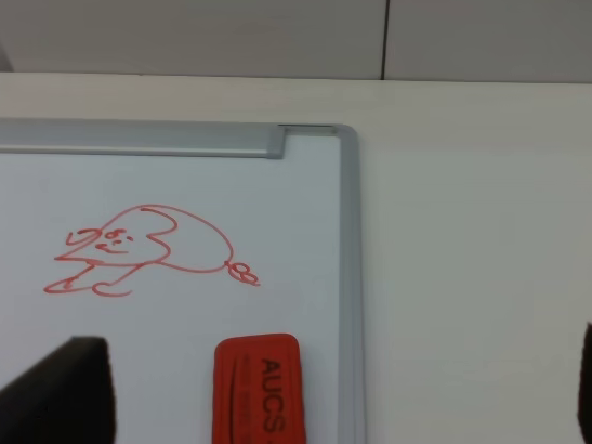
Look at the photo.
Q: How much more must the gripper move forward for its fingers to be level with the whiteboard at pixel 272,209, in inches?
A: approx. 16.0 in
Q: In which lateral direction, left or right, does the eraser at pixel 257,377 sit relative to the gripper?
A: left
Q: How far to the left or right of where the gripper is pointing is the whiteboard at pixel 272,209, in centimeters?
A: 4.7 cm to the left
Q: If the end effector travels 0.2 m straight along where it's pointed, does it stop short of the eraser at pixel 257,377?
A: yes
